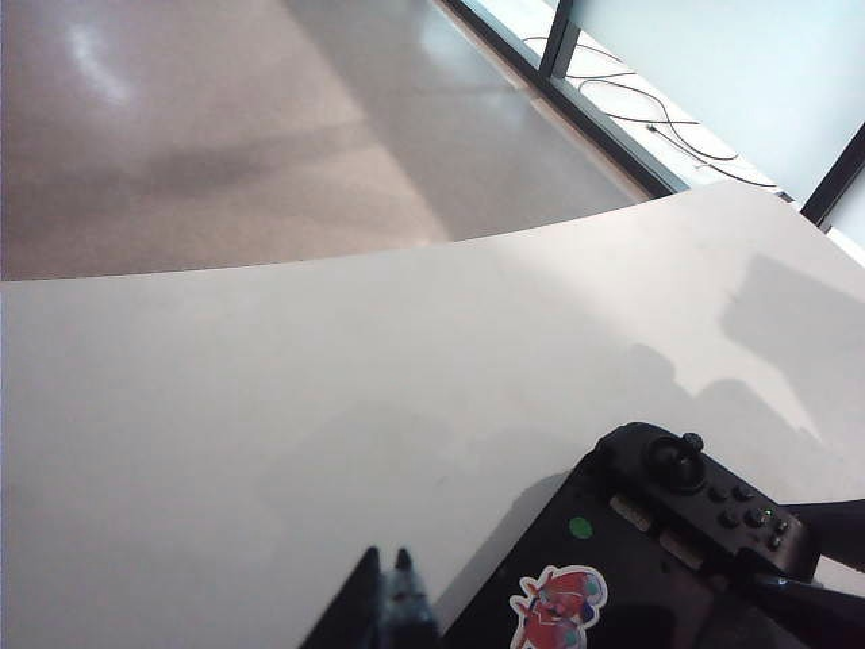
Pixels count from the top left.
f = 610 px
Report fingertip-to-remote control at [637, 569] range. [centimeters]
=> 20.5 cm
